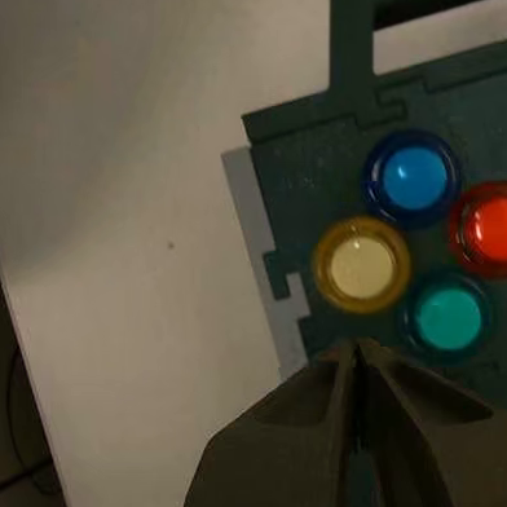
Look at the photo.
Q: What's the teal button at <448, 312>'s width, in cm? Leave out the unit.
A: 2.1
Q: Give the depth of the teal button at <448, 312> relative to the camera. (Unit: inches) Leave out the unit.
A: 7.1
